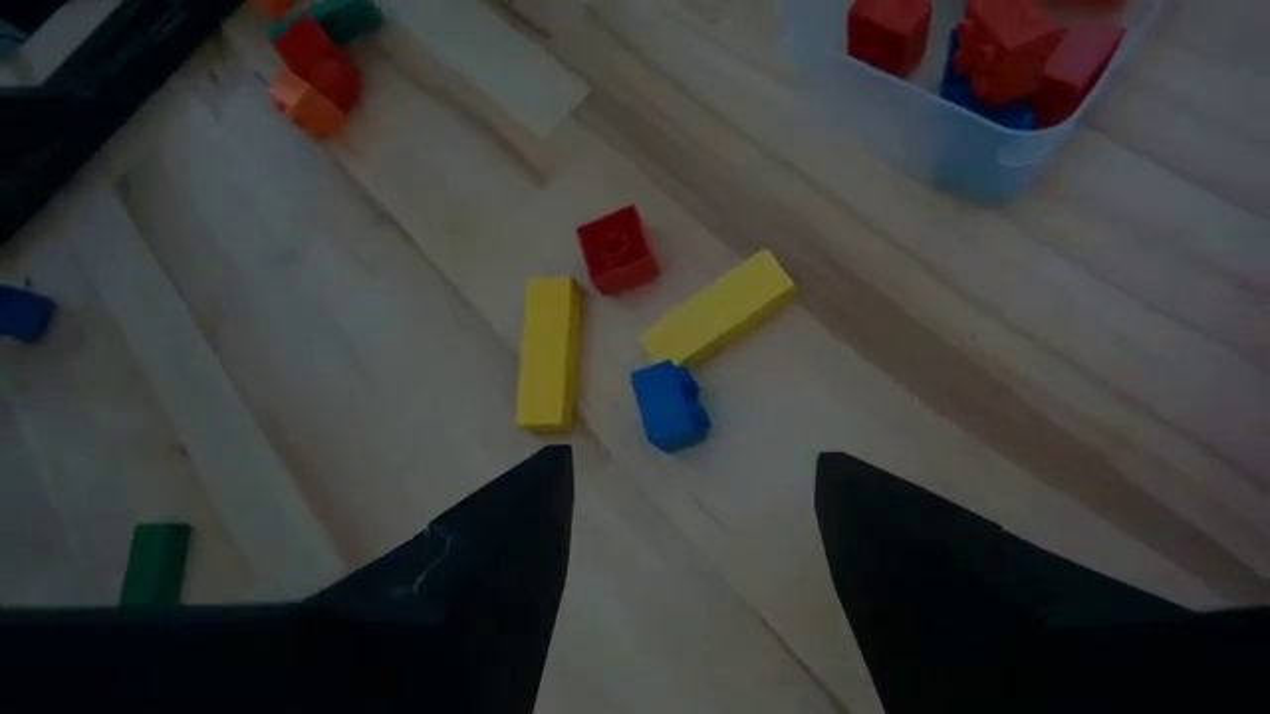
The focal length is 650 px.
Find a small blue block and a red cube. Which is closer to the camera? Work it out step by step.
Small blue block: at (671, 403), depth ≈ 26.8 cm
Red cube: at (620, 246), depth ≈ 31.2 cm
Depths: 26.8 < 31.2
Closer: small blue block
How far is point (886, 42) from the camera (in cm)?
29.6
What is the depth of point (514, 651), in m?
0.075
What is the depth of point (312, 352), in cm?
37.2
